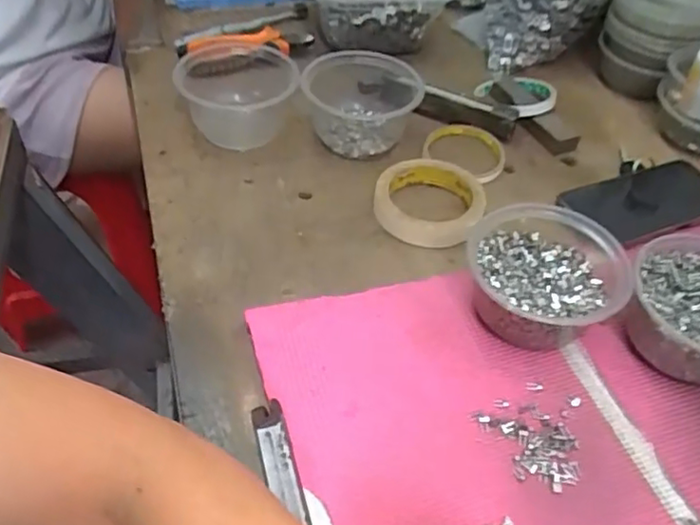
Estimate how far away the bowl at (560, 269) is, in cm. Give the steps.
Edge pixels: (470, 277), (633, 277)
Real span ≈ 12.4 cm
Apparent span = 633 - 470 = 163 px
Focal length ≈ 630 px
Distance = focal length * real span / apparent span = 630 * 12.4 / 163 = 47.9 cm
